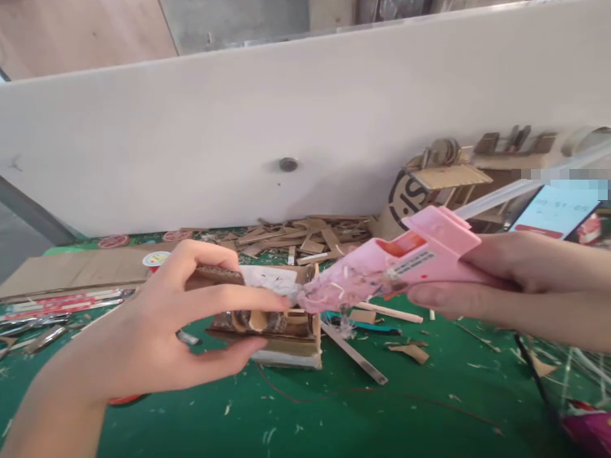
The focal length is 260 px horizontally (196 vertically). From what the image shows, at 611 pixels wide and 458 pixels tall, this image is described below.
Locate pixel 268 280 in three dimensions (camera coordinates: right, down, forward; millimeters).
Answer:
(-29, 54, 194)

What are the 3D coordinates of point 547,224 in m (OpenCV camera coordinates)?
(0.403, -0.007, 0.489)

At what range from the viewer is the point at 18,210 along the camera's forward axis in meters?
0.504

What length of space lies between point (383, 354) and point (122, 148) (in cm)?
59.3

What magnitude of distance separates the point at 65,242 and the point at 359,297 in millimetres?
808

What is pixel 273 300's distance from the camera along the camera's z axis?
0.136m

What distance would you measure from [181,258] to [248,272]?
0.234 ft

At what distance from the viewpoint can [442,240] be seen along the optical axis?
4.75 inches

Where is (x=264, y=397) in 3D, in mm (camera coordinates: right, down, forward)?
(-47, 262, 274)

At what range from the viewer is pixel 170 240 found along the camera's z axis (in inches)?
22.89

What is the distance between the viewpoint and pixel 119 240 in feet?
1.975

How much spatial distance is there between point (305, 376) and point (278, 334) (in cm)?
20.6

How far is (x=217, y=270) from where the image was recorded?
0.146 m

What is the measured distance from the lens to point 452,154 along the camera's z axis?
370 mm

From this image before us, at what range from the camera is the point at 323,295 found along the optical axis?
5.63 inches

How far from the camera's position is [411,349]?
0.326 meters
